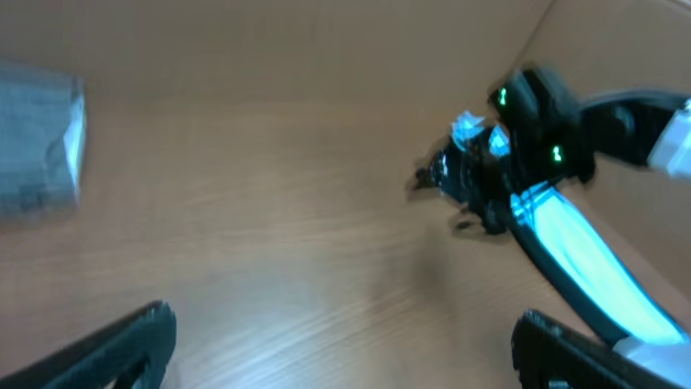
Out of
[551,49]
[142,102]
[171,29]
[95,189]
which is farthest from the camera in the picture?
[551,49]

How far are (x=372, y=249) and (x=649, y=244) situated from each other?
0.686 meters

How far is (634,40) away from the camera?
2.644ft

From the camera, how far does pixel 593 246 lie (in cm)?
73.3

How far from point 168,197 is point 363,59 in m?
0.542

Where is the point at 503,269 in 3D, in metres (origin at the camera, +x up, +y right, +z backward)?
(-0.144, 0.306, -0.689)

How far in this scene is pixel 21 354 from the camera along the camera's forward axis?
39.2 centimetres

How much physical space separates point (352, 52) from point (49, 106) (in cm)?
58.4

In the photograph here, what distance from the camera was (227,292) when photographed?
0.506 metres

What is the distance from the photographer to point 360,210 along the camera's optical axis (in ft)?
2.261

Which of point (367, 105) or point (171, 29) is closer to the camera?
point (171, 29)

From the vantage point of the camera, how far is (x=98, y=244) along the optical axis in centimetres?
49.9

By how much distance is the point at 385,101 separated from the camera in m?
0.990

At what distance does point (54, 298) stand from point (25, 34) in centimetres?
44.6

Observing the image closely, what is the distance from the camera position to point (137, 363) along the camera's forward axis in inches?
3.13

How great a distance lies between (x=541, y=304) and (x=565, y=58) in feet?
2.196

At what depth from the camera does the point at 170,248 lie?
1.725ft

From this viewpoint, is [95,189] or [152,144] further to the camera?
[152,144]

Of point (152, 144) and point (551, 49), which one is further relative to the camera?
point (551, 49)

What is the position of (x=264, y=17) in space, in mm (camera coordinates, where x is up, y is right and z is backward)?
(346, -158, -698)

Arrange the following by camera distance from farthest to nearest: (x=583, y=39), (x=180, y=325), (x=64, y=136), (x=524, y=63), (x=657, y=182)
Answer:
1. (x=524, y=63)
2. (x=583, y=39)
3. (x=657, y=182)
4. (x=64, y=136)
5. (x=180, y=325)

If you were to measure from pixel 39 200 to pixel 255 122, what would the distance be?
0.400 meters

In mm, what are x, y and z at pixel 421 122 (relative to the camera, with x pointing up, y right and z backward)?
(198, 207, -982)
